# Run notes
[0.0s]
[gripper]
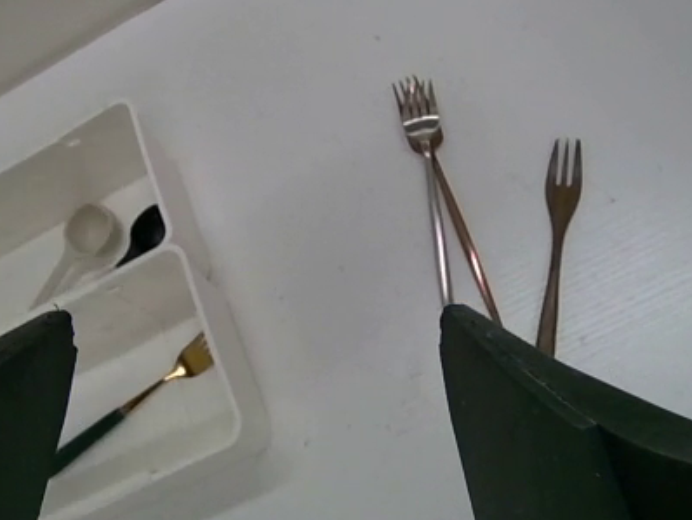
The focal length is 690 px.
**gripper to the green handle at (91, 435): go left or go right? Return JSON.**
{"estimate": "left"}

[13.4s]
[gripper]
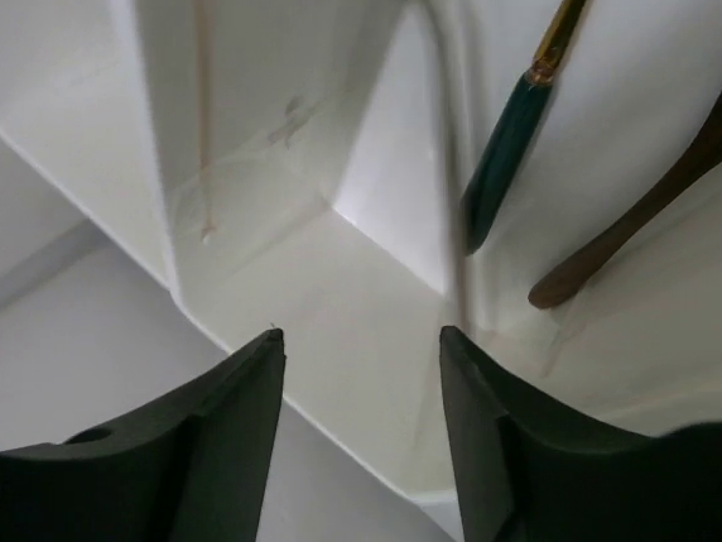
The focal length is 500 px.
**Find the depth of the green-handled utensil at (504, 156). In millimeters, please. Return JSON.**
{"estimate_mm": 163}

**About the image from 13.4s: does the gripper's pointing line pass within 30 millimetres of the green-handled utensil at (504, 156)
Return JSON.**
{"estimate": false}

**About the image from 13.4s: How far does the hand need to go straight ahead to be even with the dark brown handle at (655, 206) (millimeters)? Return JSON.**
{"estimate_mm": 32}

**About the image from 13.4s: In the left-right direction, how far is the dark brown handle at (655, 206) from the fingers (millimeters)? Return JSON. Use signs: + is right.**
{"right_mm": 90}

